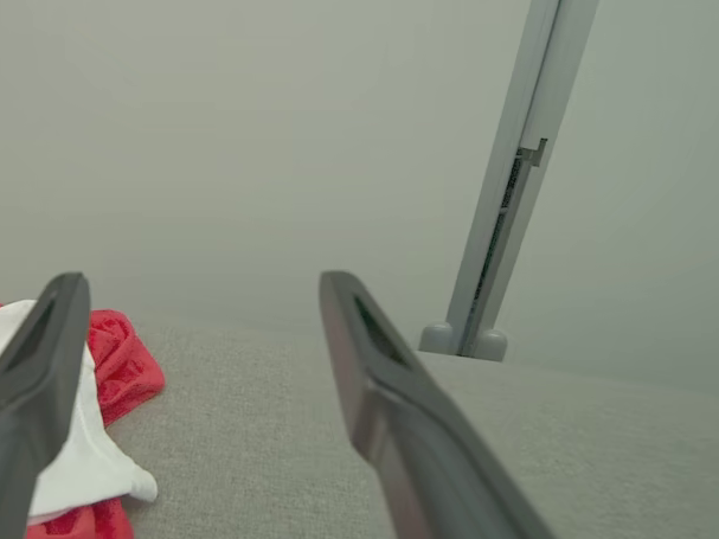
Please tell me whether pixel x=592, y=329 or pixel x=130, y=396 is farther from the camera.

pixel x=592, y=329

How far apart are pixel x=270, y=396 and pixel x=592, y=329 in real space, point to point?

61.2 cm

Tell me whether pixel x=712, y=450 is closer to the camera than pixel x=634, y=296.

yes

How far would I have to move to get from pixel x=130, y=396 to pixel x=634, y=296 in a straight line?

71.9 cm

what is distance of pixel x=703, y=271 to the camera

85.6 cm

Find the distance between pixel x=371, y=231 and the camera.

79.3 cm

